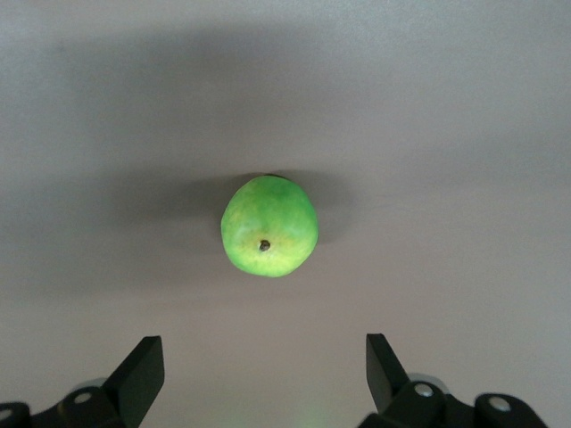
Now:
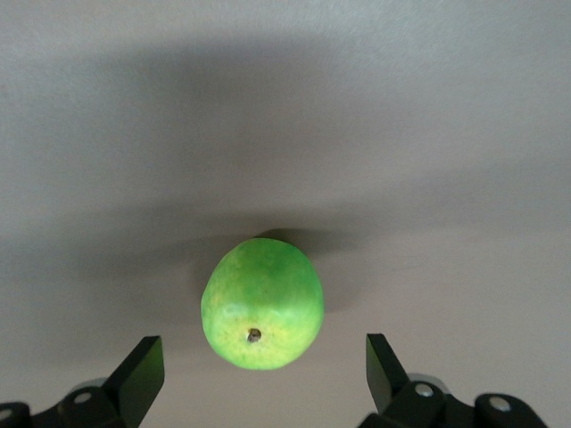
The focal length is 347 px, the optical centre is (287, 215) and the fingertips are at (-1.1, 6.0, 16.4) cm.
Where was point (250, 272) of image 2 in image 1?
[262, 196]
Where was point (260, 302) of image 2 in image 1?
[270, 217]
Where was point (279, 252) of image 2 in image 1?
[284, 185]
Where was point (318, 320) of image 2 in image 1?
[314, 236]
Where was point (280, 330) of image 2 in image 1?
[285, 239]
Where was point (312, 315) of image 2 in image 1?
[310, 230]
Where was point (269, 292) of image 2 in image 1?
[278, 211]
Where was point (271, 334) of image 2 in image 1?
[278, 243]
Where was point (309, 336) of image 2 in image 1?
[307, 248]
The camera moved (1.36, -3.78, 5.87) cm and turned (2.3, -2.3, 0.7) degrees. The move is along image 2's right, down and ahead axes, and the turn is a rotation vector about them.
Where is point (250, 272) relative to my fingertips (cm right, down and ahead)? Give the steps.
Same point in image 1: (262, 196)
Lens distortion: small
With the camera's turn undone = (262, 196) rotated by (-2.3, 2.3, -0.7) degrees = (276, 210)
Parallax in y = 210 − 272 = -62 px
Pixels from centre = 210 − 215 = -5 px
Depth = (focal length × move down − pixels from centre × move ahead) / parallax = (347 × (-3.78) − (-5) × 5.87) / (-62) = (-1311.66 − (-29.35)) / (-62) = -1282.31 / (-62) = 20.7 cm
Right of the camera = (x − centre x) × depth / focal length = (250 − 287) × 20.7 / 347 = -2.2 cm
Down from the camera = (y − centre y) × depth / focal length = (272 − 215) × 20.7 / 347 = 3.4 cm
From the fingertips = (right, down, depth) − fingertips = (-2.2, 3.4, 20.7) − (-1.1, 6.0, 16.4) = (-1.1, -2.6, 4.3) cm
Between the fingers? no
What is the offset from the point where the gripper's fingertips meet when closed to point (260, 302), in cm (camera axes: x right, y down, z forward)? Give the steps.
Same point in image 1: (270, 217)
Lens distortion: small
With the camera's turn undone = (270, 217) rotated by (-2.3, 2.3, -0.7) degrees = (284, 231)
Parallax in y = 231 − 302 = -71 px
Pixels from centre = 231 − 215 = 16 px
Depth = (focal length × move down − pixels from centre × move ahead) / parallax = (347 × (-3.78) − 16 × 5.87) / (-71) = (-1311.66 − 93.92) / (-71) = -1405.58 / (-71) = 19.8 cm
Right of the camera = (x − centre x) × depth / focal length = (260 − 287) × 19.8 / 347 = -1.5 cm
Down from the camera = (y − centre y) × depth / focal length = (302 − 215) × 19.8 / 347 = 5.0 cm
From the fingertips = (right, down, depth) − fingertips = (-1.5, 5.0, 19.8) − (-1.1, 6.0, 16.4) = (-0.4, -1.0, 3.4) cm
Between the fingers? no
